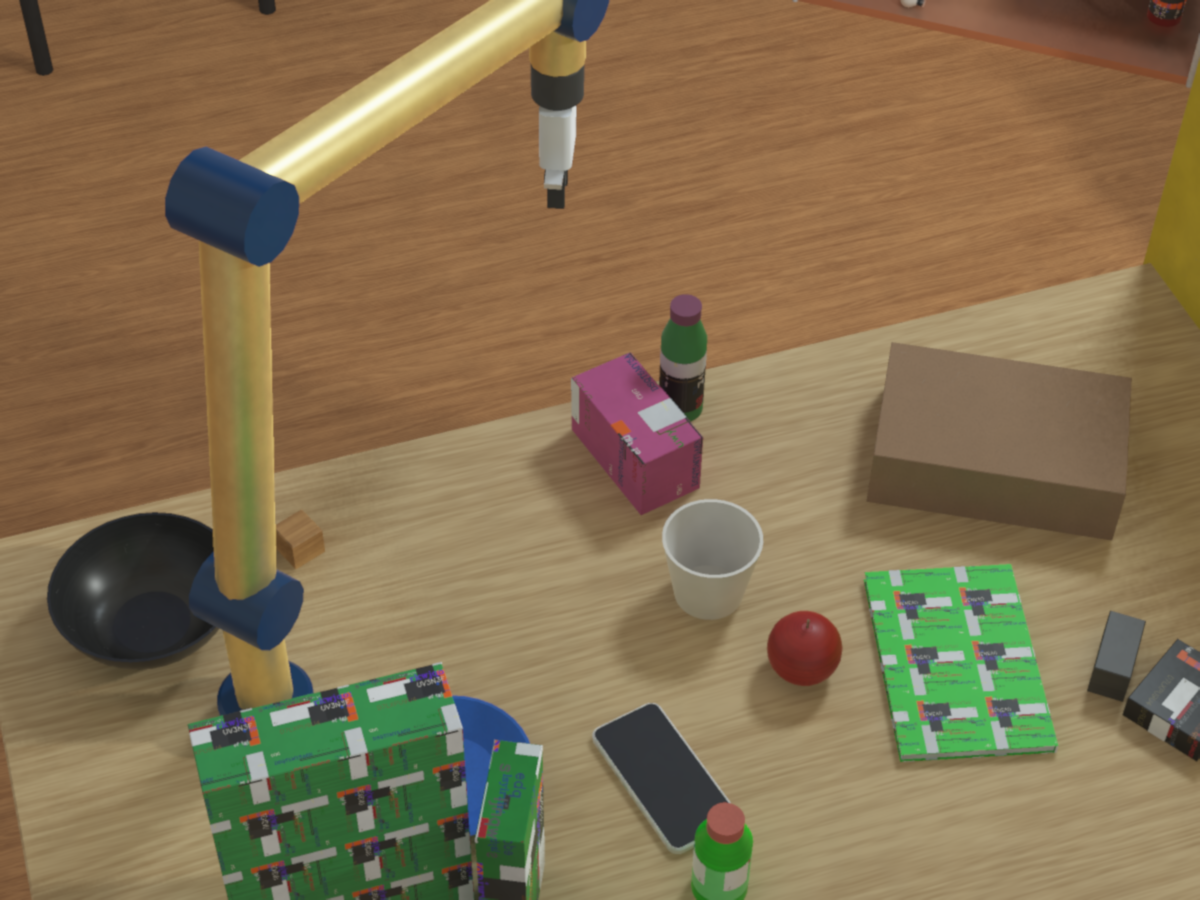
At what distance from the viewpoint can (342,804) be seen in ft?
5.10

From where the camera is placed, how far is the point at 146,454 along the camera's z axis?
2891 millimetres

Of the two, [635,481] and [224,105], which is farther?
[224,105]

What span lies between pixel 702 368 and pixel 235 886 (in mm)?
723

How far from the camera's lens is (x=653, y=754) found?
183.7 centimetres

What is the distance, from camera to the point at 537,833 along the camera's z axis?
5.510 feet

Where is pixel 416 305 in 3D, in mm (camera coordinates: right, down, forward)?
(-266, -210, 3086)

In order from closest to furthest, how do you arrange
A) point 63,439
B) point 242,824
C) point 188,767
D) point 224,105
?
point 242,824, point 188,767, point 63,439, point 224,105

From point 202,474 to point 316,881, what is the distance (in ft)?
4.34

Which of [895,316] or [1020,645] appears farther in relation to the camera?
[895,316]

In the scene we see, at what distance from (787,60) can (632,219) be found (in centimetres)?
46.3

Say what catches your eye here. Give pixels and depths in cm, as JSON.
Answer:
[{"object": "phone", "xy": [659, 773], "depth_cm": 182.5}, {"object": "bottle", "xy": [722, 855], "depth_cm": 168.9}]

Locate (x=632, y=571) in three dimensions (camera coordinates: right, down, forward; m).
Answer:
(0.030, 0.113, 1.981)

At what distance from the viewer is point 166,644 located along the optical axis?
1.92 m

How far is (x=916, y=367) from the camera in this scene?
206.4 cm

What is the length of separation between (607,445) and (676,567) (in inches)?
7.34

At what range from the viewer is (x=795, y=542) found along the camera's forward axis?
2.01m

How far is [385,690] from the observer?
155.0 centimetres
